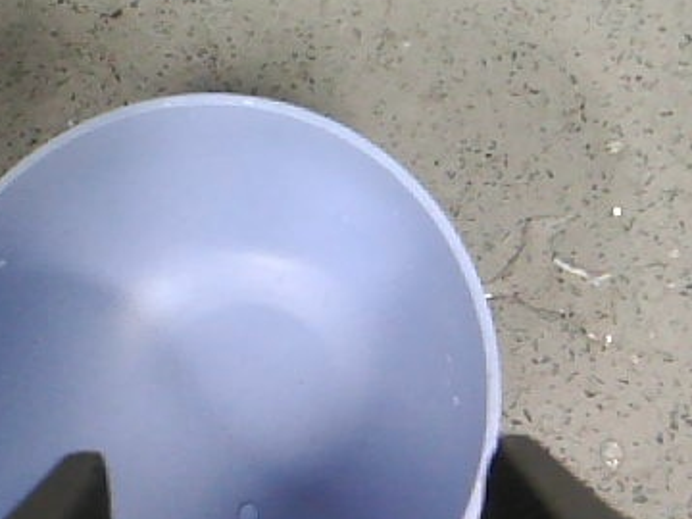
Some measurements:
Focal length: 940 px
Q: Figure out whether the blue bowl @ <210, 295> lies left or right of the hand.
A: Left, no doubt.
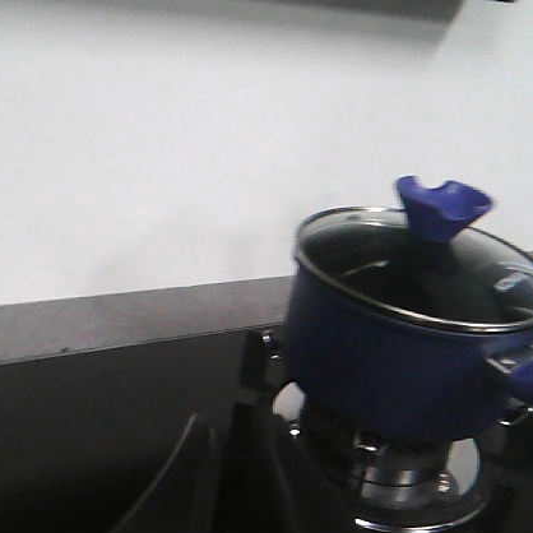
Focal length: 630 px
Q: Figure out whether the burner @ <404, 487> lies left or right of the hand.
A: Right, no doubt.
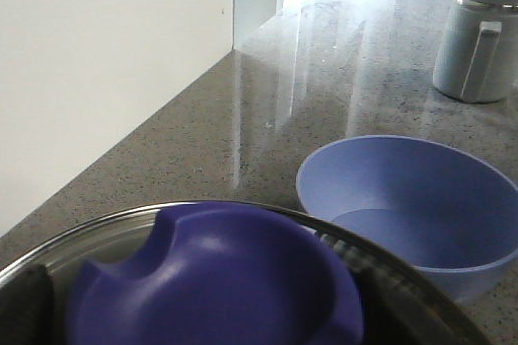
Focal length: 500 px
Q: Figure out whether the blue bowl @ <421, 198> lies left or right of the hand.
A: Right, no doubt.
